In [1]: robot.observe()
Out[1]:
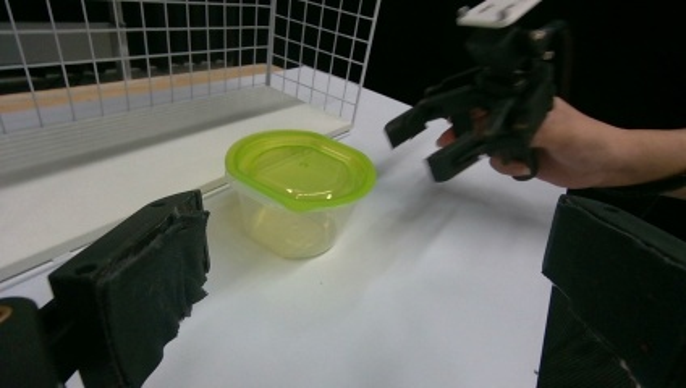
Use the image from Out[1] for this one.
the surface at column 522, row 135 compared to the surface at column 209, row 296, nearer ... surface at column 209, row 296
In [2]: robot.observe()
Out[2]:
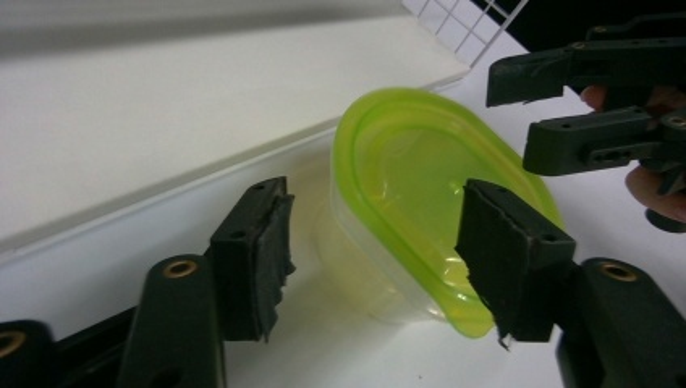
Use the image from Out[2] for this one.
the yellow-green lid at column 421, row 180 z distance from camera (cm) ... 13.1
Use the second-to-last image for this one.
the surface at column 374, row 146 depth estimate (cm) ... 44.7
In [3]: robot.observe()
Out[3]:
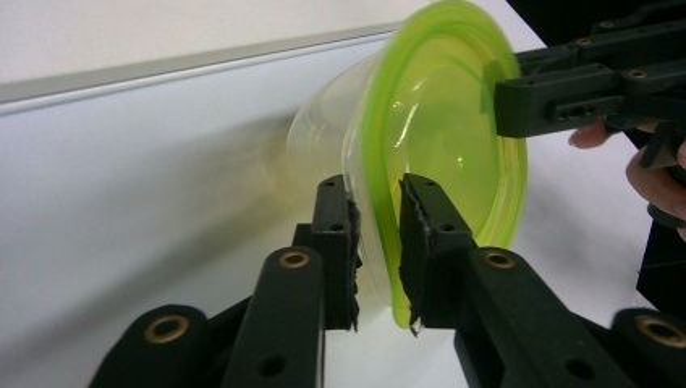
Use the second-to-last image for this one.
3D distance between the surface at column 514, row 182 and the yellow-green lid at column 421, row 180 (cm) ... 5.5
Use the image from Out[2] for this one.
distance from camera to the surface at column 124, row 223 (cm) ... 13.8
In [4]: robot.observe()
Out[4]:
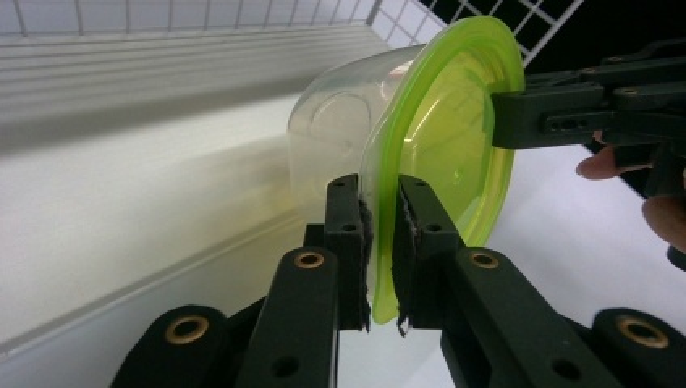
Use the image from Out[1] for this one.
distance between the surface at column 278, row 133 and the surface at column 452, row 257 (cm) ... 17.5
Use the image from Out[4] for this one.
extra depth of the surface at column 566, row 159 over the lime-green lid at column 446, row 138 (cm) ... 25.7
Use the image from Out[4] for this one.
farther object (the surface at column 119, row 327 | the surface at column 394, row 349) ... surface at column 394, row 349
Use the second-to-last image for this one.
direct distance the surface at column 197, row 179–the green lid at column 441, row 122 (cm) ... 10.2
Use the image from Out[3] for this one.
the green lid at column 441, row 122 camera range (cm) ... 13.9
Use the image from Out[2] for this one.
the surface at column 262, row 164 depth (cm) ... 18.2
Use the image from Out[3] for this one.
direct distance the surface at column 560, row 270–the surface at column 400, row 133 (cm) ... 18.0
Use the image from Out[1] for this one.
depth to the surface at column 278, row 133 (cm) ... 28.2
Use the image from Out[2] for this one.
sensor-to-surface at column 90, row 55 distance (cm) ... 15.8
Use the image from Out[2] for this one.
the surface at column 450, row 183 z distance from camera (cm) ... 14.1
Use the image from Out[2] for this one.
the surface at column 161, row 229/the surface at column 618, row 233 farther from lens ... surface at column 618, row 233
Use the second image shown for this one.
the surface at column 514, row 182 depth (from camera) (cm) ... 15.7
